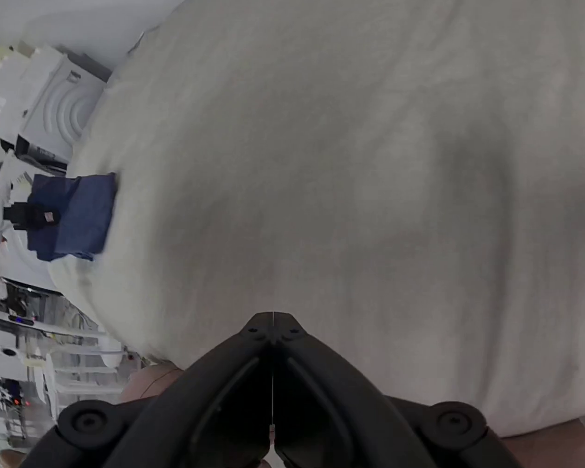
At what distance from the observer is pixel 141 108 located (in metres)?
0.471

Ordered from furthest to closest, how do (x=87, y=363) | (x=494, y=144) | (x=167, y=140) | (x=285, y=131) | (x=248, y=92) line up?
(x=87, y=363) → (x=167, y=140) → (x=248, y=92) → (x=285, y=131) → (x=494, y=144)

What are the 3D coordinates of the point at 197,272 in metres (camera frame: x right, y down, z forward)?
(-0.094, 0.040, 0.253)

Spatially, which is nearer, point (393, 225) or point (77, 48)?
point (393, 225)

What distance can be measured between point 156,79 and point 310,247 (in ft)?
1.842

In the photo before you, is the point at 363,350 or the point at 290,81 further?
the point at 290,81

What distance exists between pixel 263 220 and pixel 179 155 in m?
0.182

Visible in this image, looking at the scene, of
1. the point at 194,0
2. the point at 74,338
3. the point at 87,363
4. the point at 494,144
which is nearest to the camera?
the point at 494,144

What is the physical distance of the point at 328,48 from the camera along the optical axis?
224mm

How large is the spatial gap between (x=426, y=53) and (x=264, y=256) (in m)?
0.221

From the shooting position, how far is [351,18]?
0.216 m

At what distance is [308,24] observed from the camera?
24.9 centimetres

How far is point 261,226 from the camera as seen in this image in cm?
22.2

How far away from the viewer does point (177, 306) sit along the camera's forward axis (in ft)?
0.851

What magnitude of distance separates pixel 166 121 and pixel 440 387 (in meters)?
0.473

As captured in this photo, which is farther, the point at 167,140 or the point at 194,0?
the point at 194,0

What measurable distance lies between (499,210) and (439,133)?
0.067 meters

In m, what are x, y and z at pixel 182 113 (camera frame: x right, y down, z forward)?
(-0.166, -0.180, 0.346)

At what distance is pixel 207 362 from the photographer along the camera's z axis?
0.240 ft

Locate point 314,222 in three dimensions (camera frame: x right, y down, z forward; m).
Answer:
(0.016, -0.008, 0.197)

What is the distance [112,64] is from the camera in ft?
3.660

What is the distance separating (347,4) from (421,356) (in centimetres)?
34.9

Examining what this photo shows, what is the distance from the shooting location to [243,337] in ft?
0.292
